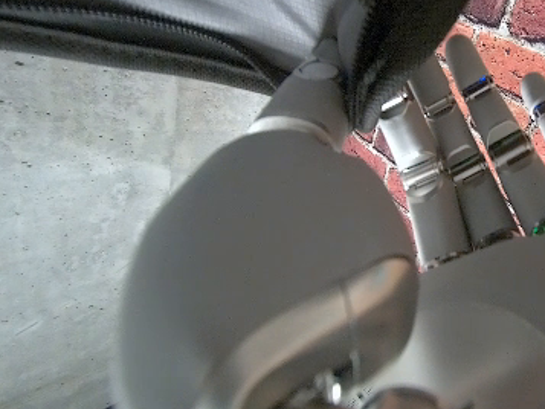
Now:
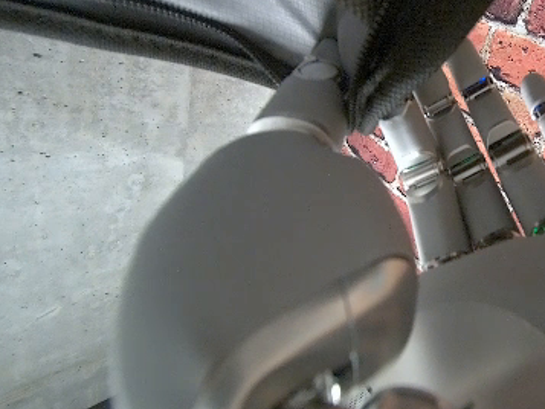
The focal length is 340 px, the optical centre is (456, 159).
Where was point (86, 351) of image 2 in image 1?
[68, 366]
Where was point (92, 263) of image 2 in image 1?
[75, 274]
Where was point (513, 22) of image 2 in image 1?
[496, 24]
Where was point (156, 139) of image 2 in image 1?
[142, 147]
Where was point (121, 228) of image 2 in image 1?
[105, 238]
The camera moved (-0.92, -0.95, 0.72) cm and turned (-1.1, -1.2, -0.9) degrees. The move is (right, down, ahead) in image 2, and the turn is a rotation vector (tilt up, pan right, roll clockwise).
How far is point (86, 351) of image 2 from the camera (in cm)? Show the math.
Same point in image 1: (68, 366)
Lens distortion: small, but non-square pixels can throw off triangulation
Depth ~ 90.5 cm
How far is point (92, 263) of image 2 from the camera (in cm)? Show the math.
Same point in image 1: (75, 274)
Lens distortion: small, but non-square pixels can throw off triangulation
Depth ~ 82.4 cm
